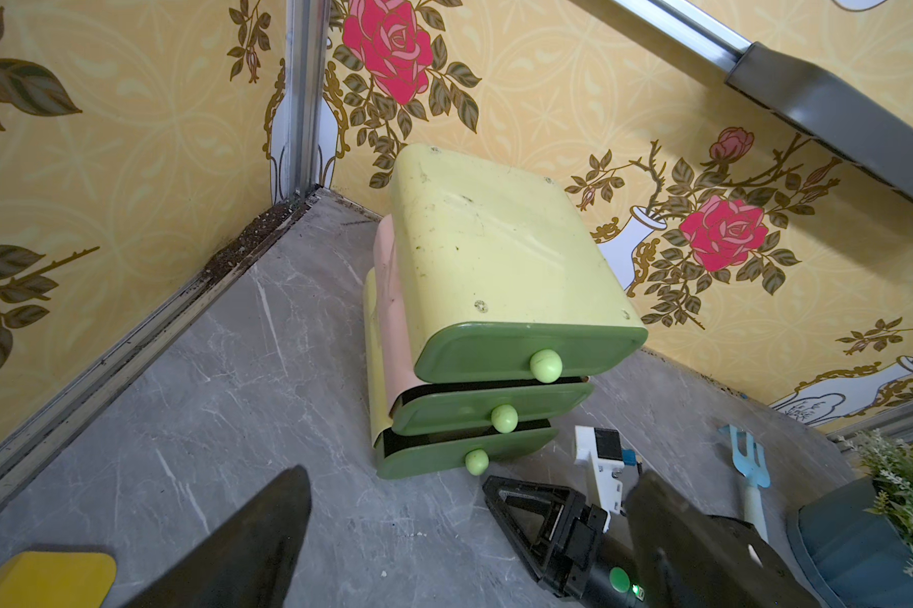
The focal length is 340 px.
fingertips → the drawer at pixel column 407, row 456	23.8 cm.
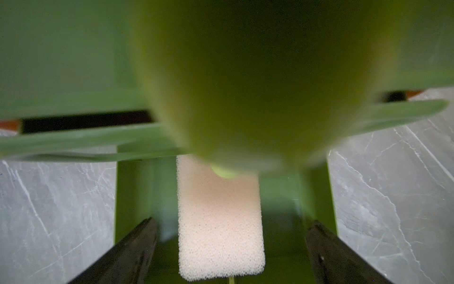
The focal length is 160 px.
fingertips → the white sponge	6.0 cm.
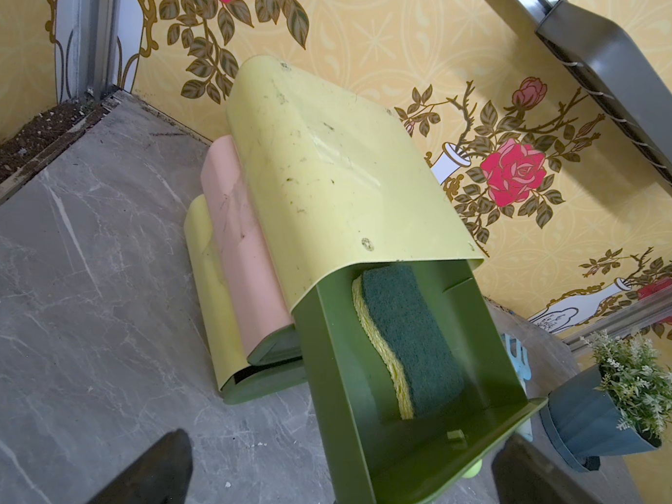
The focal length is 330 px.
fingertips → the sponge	17.3 cm.
